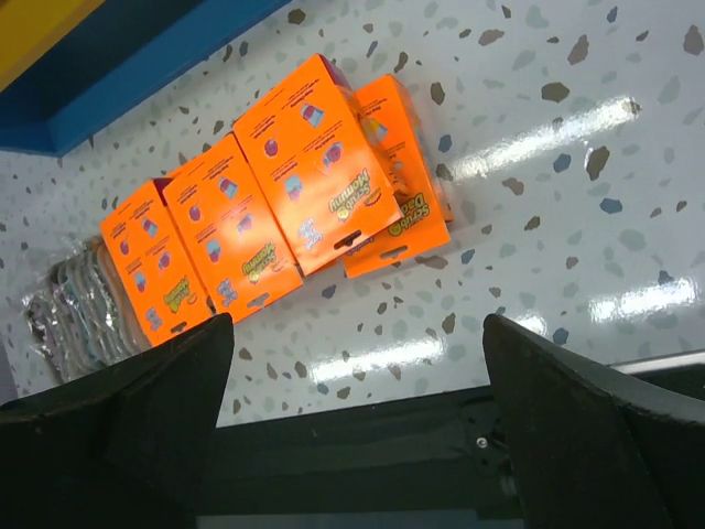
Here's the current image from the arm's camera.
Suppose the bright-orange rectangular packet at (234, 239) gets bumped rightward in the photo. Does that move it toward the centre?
yes
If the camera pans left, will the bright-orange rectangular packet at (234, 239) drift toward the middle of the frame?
yes
